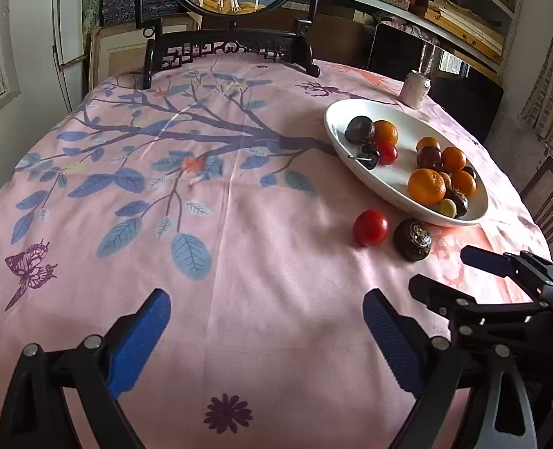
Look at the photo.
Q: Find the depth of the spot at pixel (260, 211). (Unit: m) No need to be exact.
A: 0.21 metres
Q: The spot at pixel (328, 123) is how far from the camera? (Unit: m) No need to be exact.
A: 0.27 metres
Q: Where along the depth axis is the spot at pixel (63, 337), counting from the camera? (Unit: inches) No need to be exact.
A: 4 inches
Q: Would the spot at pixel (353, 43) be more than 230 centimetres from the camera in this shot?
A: no
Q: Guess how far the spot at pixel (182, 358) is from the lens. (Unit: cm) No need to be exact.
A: 13 centimetres
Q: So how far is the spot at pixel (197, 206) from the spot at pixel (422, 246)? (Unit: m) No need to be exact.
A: 0.20 metres
